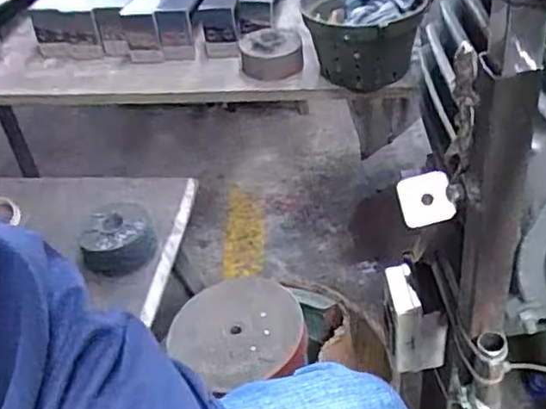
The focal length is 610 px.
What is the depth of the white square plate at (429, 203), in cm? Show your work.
Opposite edges: (403, 218), (455, 204)
Real span ≈ 3.0 cm
Span in the image = √((455 − 403)² + (218 − 204)²) = 54 px
Depth = focal length × real span ÷ span in the image = 610 × 3.0 ÷ 54 = 33.9 cm
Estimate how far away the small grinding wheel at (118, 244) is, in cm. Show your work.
Opposite edges: (78, 240), (157, 240)
Real span ≈ 10.6 cm
Span in the image = 157 − 78 = 79 px
Depth = focal length × real span ÷ span in the image = 610 × 10.6 ÷ 79 = 81.8 cm
